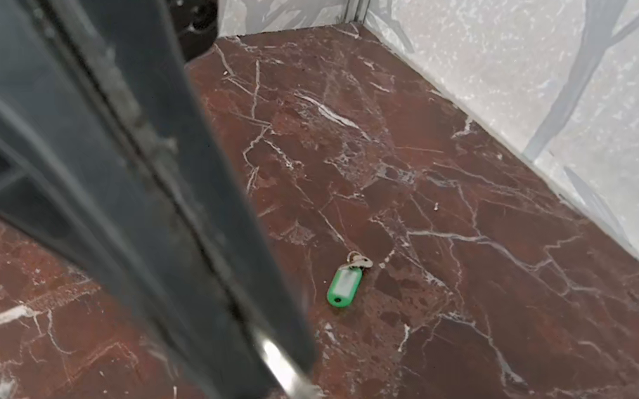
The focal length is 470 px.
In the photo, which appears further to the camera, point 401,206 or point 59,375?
point 401,206

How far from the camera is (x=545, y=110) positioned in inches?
25.91

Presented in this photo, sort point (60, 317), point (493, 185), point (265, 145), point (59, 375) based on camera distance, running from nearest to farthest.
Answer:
1. point (59, 375)
2. point (60, 317)
3. point (265, 145)
4. point (493, 185)

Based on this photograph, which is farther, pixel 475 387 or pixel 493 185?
pixel 493 185

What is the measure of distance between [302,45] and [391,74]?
0.145 metres

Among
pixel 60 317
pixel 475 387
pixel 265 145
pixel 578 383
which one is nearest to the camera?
pixel 60 317

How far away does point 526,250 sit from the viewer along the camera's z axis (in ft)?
1.778

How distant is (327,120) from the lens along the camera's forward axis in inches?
24.68

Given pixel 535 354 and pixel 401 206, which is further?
pixel 401 206

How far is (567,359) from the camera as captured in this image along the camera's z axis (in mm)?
461

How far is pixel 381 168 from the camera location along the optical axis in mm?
583

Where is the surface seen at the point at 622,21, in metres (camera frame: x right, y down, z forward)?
(0.308, -0.180, 0.568)

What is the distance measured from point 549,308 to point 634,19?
0.298 metres

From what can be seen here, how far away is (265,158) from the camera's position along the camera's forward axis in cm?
54.8

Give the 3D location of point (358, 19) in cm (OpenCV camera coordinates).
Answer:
(6.2, -31.2, 88.3)

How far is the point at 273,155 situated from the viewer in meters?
0.554

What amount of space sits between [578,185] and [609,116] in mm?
84

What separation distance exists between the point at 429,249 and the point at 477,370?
11.6 cm

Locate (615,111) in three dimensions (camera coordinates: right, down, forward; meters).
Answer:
(0.310, -0.095, 0.594)

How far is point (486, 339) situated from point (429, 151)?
238 millimetres

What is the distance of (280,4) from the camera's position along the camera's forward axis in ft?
2.671

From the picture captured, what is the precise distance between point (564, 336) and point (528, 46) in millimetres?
345

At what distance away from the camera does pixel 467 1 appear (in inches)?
28.02
